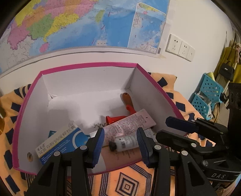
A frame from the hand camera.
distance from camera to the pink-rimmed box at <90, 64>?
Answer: 22.0cm
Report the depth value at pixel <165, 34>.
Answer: 25.2cm
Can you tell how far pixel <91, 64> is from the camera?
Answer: 22.1cm
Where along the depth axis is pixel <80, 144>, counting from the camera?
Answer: 14.0cm
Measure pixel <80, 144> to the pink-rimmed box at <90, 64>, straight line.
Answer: 19.3cm
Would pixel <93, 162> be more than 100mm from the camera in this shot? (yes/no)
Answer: No
